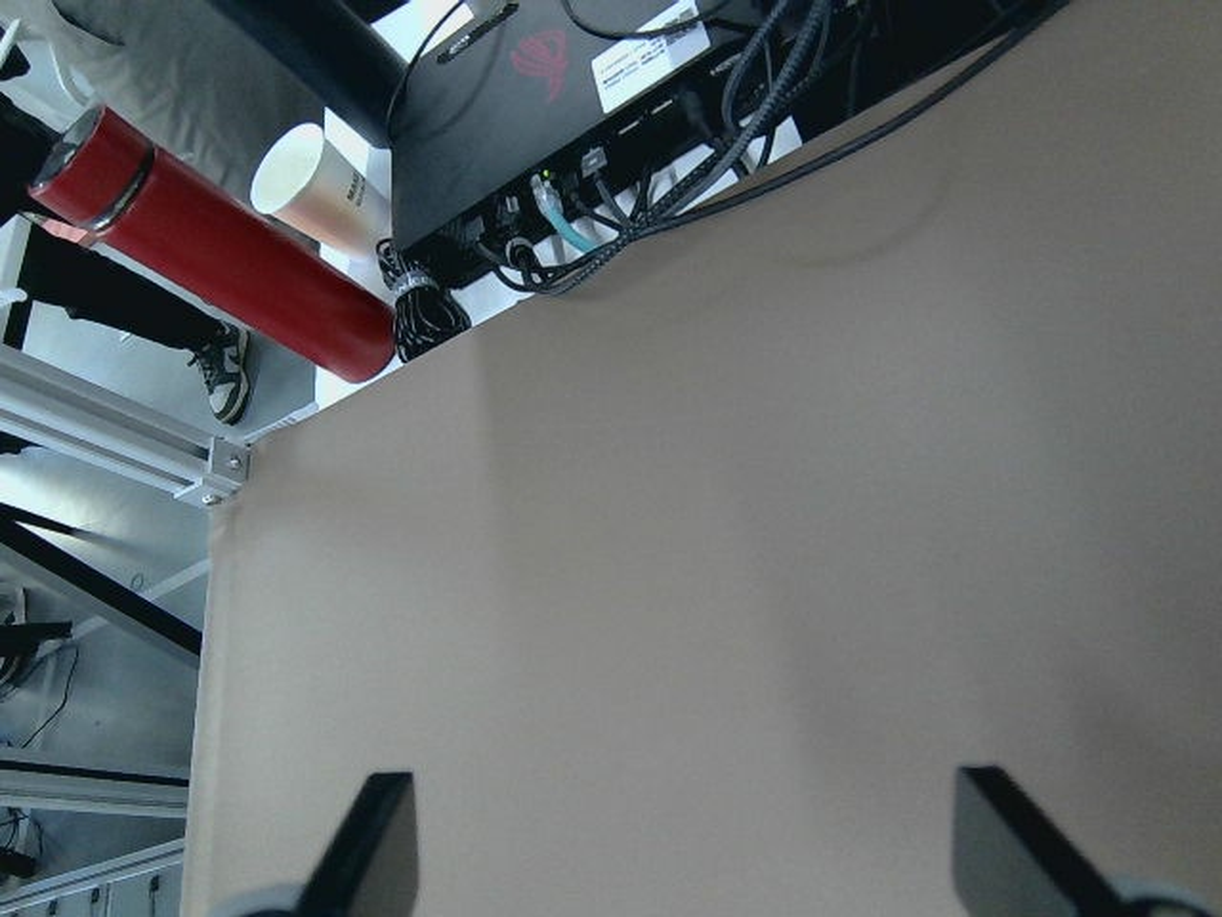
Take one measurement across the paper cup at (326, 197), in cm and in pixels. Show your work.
Actual size ≈ 5.6 cm
Endpoints: (308, 233), (345, 160)
Size in pixels = √((345 - 308)² + (233 - 160)²) = 82 px
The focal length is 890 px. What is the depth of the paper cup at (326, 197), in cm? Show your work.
Distance from the camera = focal length · actual size / size in pixels = 890 · 5.6 / 82 = 60.8 cm
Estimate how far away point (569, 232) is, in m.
0.499
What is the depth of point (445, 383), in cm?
46.8
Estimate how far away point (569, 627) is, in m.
0.371
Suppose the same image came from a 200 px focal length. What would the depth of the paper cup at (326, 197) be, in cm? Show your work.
Distance from the camera = focal length · actual size / size in pixels = 200 · 5.6 / 82 = 13.7 cm
